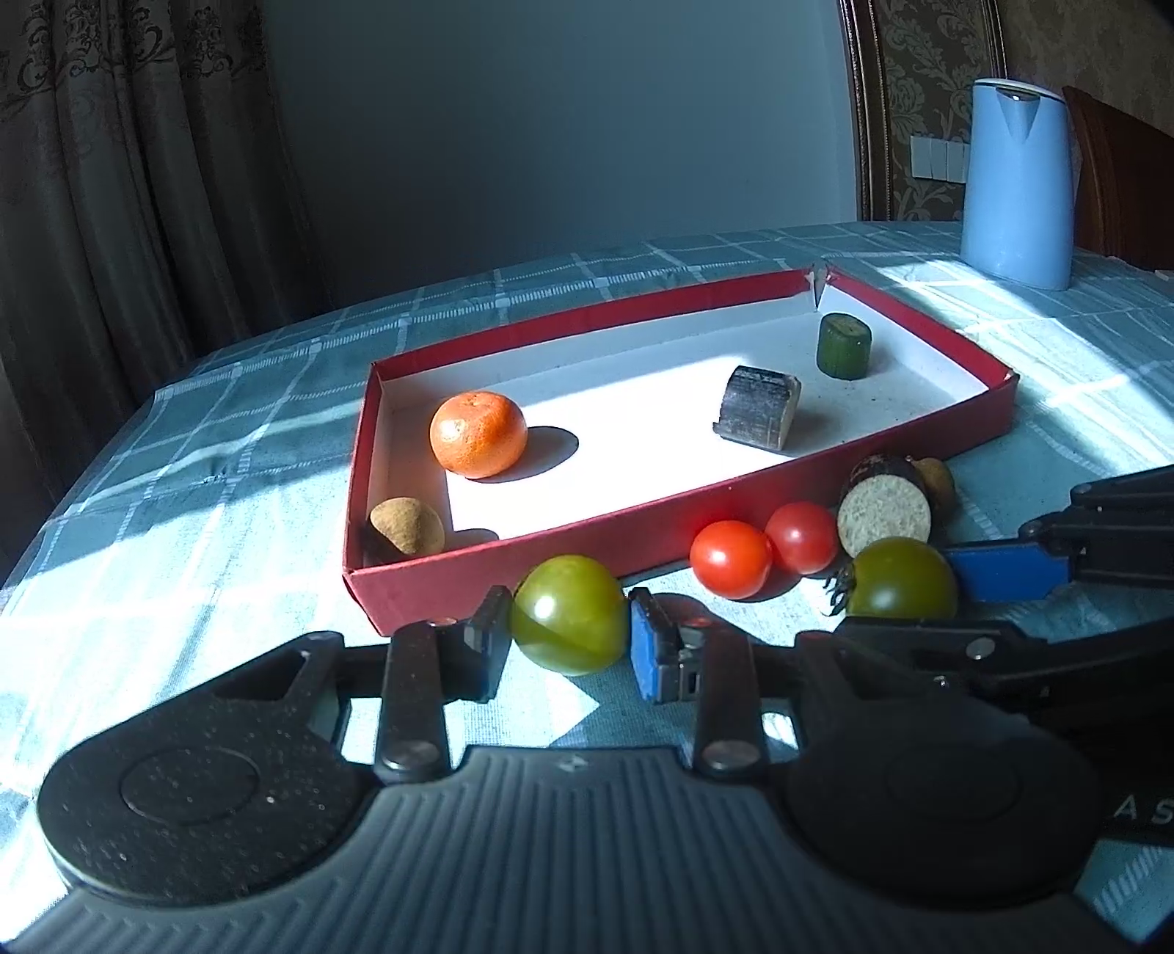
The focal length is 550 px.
need width of the orange fruit at x=478, y=428
A rough figure will do. Write numbers in words.

Four centimetres.

Which is farther out, the orange fruit at x=478, y=428 or the pale blue kettle at x=1000, y=197?

The pale blue kettle.

